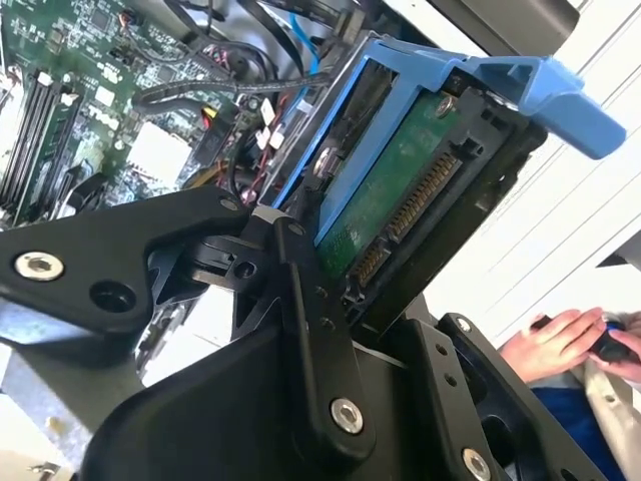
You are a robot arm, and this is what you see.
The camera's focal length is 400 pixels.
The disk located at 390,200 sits 4.1 inches from the camera.
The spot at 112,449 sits 2.0 inches from the camera.
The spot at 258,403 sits 2.7 inches from the camera.
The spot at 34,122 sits 12.9 inches from the camera.
